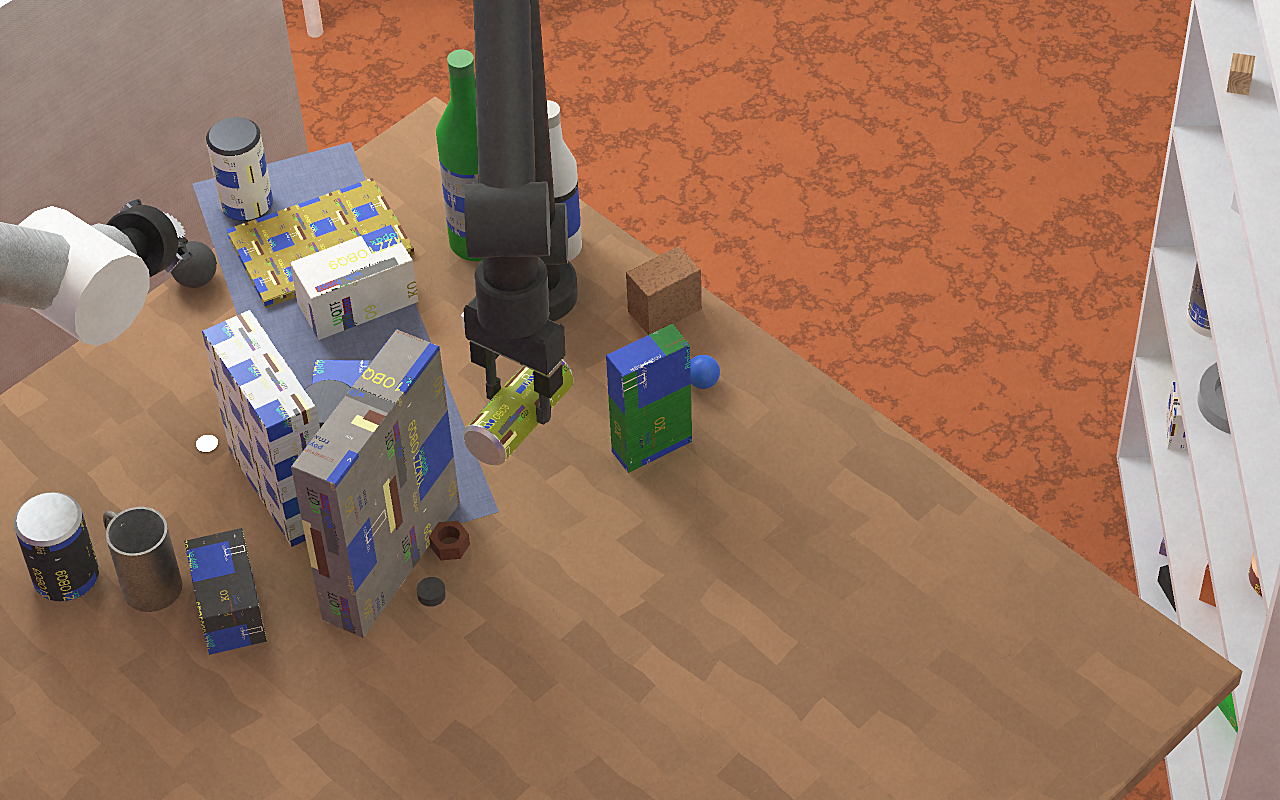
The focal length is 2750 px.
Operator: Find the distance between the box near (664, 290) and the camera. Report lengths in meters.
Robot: Maybe 3.22 meters.
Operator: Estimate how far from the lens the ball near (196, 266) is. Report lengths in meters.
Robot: I'd say 3.29 meters.
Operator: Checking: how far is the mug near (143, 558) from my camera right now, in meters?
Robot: Close to 2.95 meters.
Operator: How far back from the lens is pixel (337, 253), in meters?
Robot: Somewhere near 3.26 meters.
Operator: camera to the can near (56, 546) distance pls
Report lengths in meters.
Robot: About 2.96 meters.
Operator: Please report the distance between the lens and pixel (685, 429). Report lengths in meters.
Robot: Pixel (685, 429) sits about 3.13 meters away.
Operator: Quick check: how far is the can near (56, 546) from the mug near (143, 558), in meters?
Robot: I'd say 0.10 meters.
